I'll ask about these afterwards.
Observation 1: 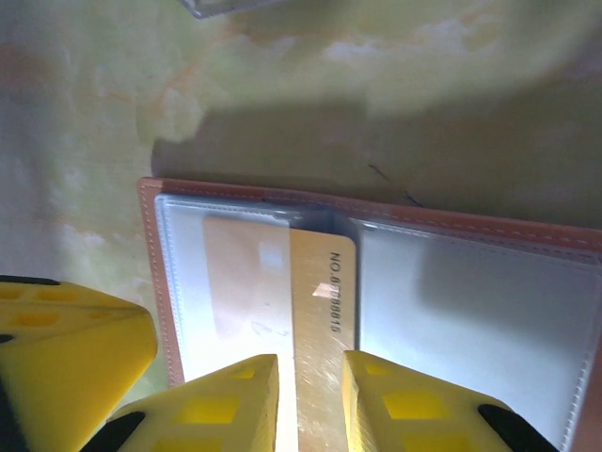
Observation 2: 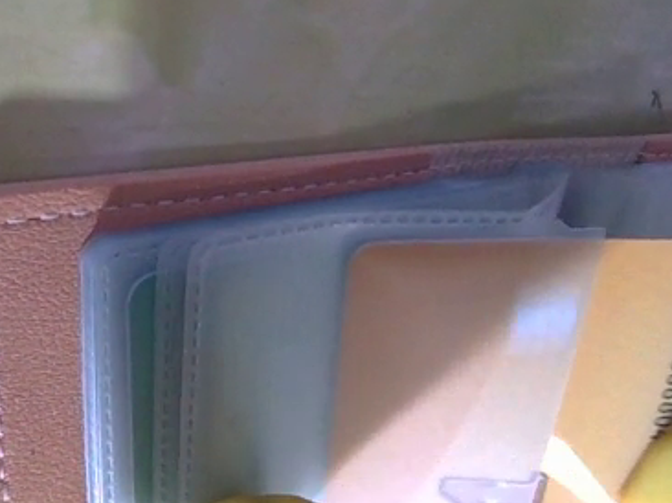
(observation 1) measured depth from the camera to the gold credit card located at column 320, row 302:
108mm
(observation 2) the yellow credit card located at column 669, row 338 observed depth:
101mm
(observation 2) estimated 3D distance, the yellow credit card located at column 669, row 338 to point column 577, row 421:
17mm
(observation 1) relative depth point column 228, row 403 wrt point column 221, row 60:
-44mm
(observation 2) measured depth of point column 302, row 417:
90mm
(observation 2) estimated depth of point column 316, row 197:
87mm
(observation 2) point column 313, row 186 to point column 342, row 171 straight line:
4mm
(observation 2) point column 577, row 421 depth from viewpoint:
106mm
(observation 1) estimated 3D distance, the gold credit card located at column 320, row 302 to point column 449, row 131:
58mm
